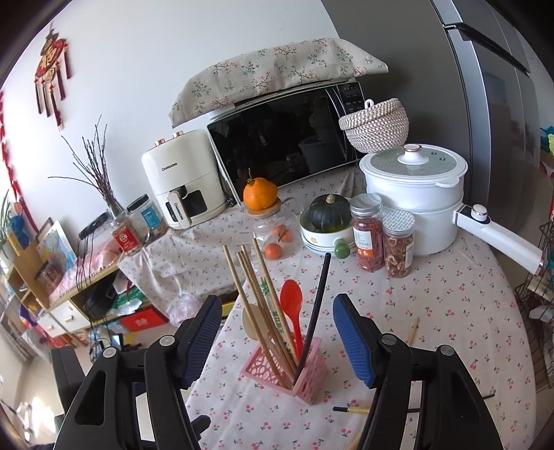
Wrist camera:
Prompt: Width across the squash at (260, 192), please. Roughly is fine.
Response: 7 cm, roughly.

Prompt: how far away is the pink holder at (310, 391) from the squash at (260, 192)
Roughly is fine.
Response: roughly 39 cm

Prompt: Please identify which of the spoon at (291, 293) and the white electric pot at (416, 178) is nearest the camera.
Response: The spoon, it seems.

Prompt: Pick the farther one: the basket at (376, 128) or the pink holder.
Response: I'd go with the basket.

